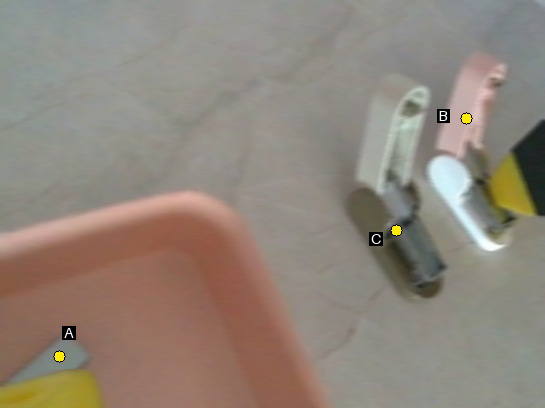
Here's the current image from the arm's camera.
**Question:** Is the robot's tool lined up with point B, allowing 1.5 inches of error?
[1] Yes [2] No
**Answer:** 2

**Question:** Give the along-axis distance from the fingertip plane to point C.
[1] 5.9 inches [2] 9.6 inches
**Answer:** 1

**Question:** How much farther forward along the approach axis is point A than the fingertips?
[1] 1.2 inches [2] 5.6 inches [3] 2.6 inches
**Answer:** 3

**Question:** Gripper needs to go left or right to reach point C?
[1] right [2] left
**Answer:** 1

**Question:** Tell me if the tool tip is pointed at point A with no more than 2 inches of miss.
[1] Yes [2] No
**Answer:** 2

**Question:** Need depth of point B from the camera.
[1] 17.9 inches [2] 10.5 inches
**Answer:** 2

